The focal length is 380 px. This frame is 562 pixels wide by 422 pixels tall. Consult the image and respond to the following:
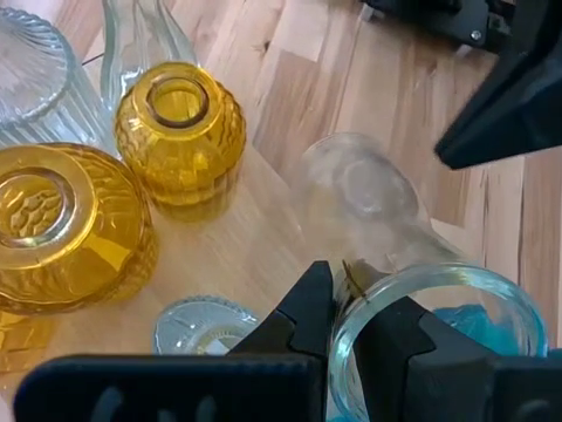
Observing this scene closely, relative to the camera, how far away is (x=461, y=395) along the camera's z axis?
42 millimetres

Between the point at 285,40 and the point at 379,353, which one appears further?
the point at 285,40

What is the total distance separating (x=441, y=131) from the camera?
347mm

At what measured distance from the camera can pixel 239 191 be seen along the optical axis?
255 mm

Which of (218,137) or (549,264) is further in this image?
(549,264)

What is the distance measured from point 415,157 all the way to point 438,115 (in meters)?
0.055

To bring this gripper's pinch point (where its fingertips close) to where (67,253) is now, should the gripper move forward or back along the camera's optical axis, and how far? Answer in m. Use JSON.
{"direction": "forward", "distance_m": 0.030}

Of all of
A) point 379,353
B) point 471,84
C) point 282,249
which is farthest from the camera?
point 471,84

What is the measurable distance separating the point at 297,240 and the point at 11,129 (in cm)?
15.9

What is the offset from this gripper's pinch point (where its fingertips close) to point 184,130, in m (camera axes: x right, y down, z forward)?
(-0.058, -0.053, 0.052)

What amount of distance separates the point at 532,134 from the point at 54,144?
7.52 inches

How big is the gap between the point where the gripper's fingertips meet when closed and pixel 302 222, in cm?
13.9

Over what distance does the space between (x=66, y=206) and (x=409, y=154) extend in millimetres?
278

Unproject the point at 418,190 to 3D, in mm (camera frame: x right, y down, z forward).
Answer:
(122, -18, 327)

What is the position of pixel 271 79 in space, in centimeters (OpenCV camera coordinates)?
(-0.8, -11.6, 33.5)

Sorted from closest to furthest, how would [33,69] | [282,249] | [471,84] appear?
[33,69], [282,249], [471,84]

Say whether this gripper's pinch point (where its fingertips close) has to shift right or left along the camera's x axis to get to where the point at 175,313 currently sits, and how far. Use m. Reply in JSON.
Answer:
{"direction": "left", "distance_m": 0.062}

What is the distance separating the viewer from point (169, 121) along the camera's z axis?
0.528ft

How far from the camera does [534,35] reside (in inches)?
5.53

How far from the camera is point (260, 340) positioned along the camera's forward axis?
0.205 ft

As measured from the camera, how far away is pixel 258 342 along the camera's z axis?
6.2 cm

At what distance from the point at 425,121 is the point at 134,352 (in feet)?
0.992

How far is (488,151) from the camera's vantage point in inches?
6.10

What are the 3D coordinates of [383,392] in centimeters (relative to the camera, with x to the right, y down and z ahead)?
(1.9, 3.4, 6.9)

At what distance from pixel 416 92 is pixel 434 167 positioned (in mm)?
78

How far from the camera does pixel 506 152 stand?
0.153 meters
